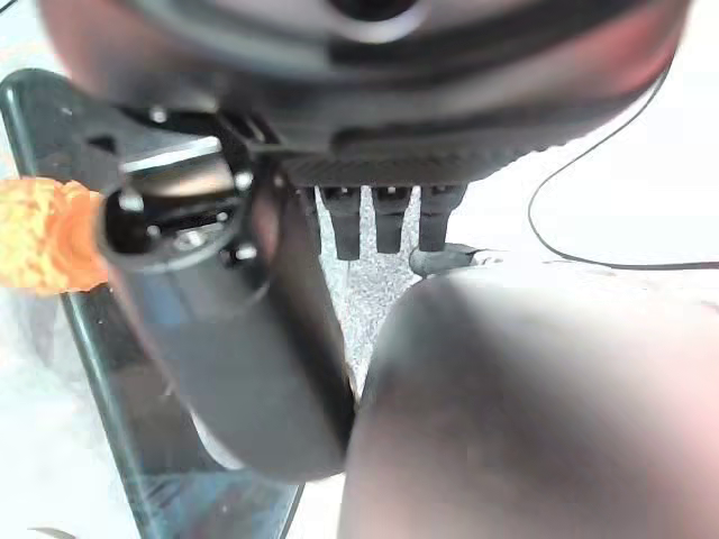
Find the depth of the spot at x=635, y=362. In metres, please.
Approx. 0.061 metres.
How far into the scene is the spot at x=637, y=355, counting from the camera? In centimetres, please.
Approx. 6.2 centimetres.
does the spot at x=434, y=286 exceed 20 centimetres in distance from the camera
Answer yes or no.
No.
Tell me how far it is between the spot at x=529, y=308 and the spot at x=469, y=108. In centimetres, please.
Approx. 4.7 centimetres.
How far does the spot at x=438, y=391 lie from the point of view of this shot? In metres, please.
Approx. 0.063 metres.
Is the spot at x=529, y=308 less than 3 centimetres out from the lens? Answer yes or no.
No.
